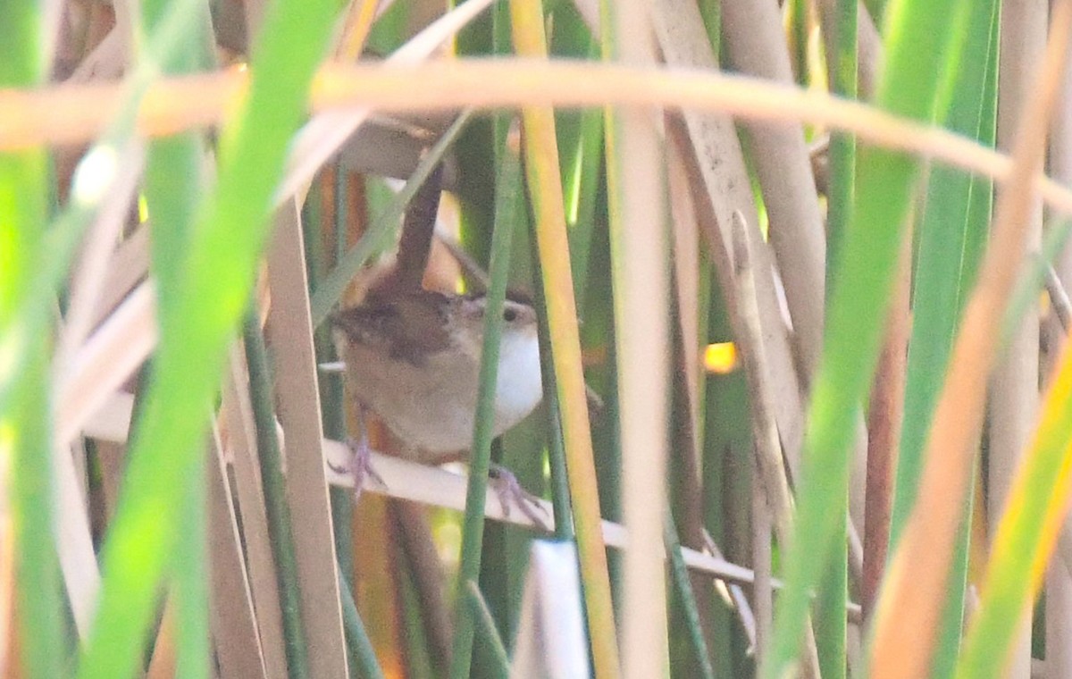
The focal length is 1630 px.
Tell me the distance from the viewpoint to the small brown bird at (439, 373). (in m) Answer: 0.514 meters
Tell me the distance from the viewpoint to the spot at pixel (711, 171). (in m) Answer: 0.325 meters
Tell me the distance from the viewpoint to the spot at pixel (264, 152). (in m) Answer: 0.184 meters
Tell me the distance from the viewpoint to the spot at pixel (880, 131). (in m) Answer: 0.197 meters
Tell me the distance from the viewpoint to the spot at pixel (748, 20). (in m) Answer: 0.315 meters
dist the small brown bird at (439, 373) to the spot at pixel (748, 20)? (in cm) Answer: 22.3 centimeters
